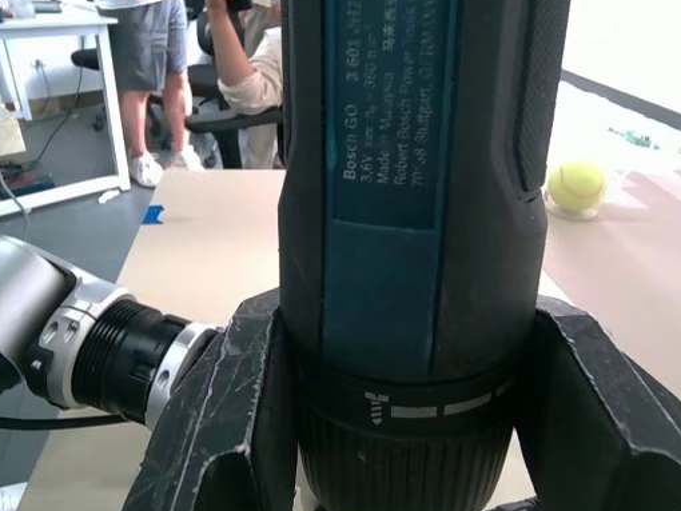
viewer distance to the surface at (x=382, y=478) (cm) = 7.9
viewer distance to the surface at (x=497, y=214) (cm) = 6.3
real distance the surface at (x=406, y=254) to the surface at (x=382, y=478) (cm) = 3.7
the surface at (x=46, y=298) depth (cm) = 26.5
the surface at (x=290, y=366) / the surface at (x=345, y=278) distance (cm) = 2.0
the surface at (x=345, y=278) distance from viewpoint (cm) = 6.8
